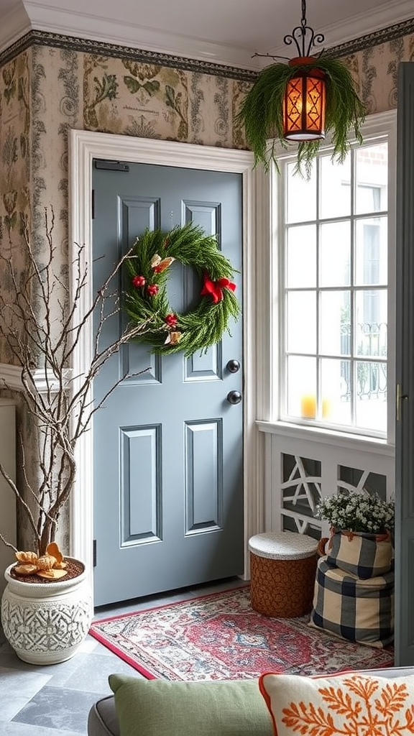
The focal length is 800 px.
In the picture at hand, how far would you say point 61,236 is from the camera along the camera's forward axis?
3479 millimetres

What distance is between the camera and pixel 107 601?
3.70 metres

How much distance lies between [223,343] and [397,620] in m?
1.61

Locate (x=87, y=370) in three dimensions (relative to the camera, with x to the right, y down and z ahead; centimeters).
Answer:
(-54, 1, 356)

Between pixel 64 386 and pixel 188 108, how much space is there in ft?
4.81

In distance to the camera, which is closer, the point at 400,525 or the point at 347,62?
the point at 400,525

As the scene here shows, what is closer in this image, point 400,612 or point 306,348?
point 400,612

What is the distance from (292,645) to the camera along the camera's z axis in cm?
329

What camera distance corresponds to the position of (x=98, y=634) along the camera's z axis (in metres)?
3.43

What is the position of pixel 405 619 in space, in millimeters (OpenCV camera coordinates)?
(731, 927, 2932)

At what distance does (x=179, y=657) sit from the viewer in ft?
10.5

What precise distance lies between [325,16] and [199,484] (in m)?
2.24

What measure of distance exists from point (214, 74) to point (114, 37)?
562mm

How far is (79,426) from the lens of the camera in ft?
10.7

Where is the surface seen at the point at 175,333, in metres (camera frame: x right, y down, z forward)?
(-0.15, -0.16, 3.67)

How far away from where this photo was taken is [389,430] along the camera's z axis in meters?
3.40

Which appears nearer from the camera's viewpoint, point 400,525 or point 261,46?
point 400,525

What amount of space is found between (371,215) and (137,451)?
152 centimetres

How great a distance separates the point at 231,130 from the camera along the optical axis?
3.97 meters

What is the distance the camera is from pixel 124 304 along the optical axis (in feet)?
11.9

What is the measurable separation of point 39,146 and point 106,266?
0.59m
